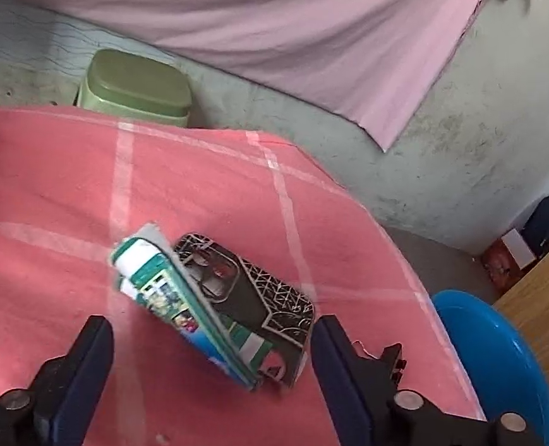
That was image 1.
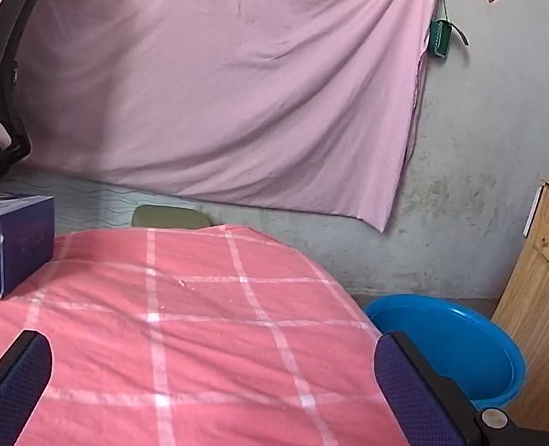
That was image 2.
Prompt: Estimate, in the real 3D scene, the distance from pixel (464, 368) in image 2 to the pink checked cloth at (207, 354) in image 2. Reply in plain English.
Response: The segment joining pixel (464, 368) in image 2 and the pink checked cloth at (207, 354) in image 2 has a length of 0.490 metres.

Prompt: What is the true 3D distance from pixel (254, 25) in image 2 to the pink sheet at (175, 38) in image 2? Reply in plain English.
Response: The distance of pixel (254, 25) in image 2 from the pink sheet at (175, 38) in image 2 is about 0.252 metres.

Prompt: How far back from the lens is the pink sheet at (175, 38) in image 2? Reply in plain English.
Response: Measured from the camera, the pink sheet at (175, 38) in image 2 is 1.062 metres away.

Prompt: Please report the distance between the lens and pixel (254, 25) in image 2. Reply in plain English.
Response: From the lens, pixel (254, 25) in image 2 is about 1.115 metres away.

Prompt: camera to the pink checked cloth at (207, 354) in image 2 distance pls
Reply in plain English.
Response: The distance from the camera to the pink checked cloth at (207, 354) in image 2 is 0.292 metres.

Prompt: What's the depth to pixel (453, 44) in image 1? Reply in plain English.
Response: Looking through the camera, pixel (453, 44) in image 1 is about 0.976 metres away.

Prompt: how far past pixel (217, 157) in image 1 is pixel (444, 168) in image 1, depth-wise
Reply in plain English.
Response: Behind pixel (217, 157) in image 1, at a greater camera distance, sits pixel (444, 168) in image 1, by 1.240 metres.

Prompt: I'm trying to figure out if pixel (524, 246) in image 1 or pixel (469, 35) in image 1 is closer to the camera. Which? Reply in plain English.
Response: Of the two, pixel (524, 246) in image 1 and pixel (469, 35) in image 1, the one nearest the camera is pixel (469, 35) in image 1.

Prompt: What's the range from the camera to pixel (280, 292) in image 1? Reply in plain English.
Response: As far as I can tell, pixel (280, 292) in image 1 is 0.186 metres from the camera.

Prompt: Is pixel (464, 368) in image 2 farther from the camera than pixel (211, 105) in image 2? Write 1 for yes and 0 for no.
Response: 0

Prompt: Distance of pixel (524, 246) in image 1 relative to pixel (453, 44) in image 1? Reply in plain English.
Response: The estimated distance from pixel (524, 246) in image 1 to pixel (453, 44) in image 1 is 1.449 metres.

